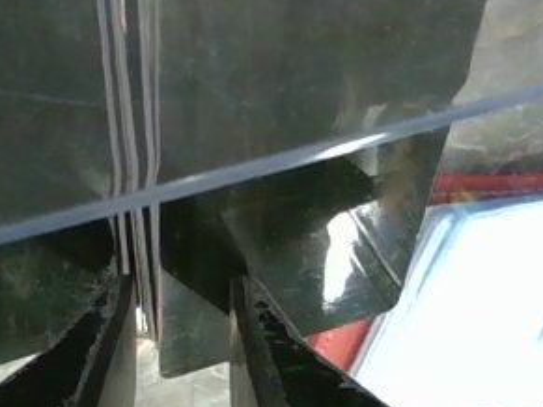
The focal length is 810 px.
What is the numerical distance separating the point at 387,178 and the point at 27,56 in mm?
67

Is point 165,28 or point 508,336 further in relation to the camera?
point 508,336

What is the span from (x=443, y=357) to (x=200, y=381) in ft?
0.234

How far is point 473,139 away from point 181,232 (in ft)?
0.277

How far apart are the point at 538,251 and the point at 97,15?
14.8 cm

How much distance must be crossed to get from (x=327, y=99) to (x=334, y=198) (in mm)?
35

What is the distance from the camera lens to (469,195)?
0.640 ft

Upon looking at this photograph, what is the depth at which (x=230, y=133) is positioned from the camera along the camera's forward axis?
0.332ft

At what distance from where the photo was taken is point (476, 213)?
0.193 m

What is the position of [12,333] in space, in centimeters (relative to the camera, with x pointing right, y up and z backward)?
(-4.6, -2.3, -14.0)

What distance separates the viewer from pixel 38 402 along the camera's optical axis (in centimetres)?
8.7

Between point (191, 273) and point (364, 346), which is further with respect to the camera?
point (364, 346)

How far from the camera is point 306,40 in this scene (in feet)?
0.356

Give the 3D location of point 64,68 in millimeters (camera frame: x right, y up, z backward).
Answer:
(-27, 17, -101)

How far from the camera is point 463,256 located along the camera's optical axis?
203 mm

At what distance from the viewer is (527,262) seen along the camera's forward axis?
216mm

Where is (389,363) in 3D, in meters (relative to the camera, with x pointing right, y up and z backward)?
(0.031, -0.043, -0.224)

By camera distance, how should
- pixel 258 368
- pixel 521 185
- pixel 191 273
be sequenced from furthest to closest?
pixel 521 185 > pixel 191 273 > pixel 258 368

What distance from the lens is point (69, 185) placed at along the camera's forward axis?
3.75 inches

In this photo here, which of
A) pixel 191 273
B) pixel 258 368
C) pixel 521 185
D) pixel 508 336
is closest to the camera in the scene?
pixel 258 368

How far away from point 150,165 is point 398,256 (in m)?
0.073

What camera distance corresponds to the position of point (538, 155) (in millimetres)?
204
